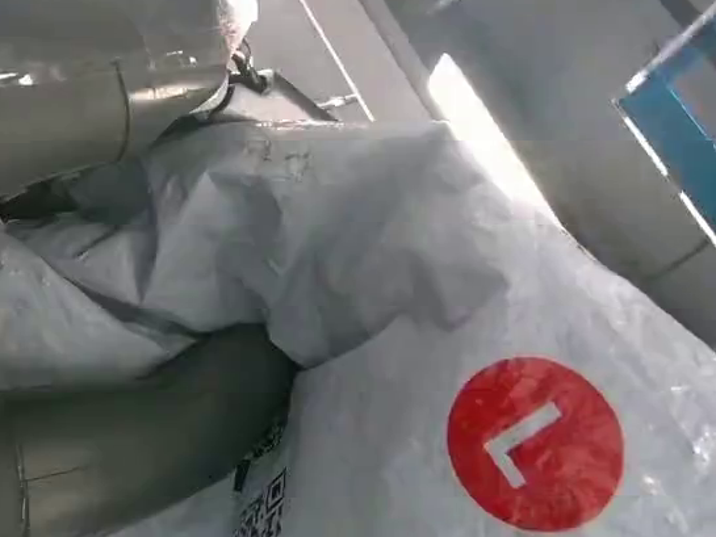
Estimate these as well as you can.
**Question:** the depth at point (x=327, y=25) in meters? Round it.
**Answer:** 3.1

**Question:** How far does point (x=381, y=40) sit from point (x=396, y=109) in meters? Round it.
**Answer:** 0.4

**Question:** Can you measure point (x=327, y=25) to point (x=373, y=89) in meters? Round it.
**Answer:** 0.5

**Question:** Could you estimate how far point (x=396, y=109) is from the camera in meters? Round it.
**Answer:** 3.0

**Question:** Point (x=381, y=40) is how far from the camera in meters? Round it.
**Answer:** 3.1

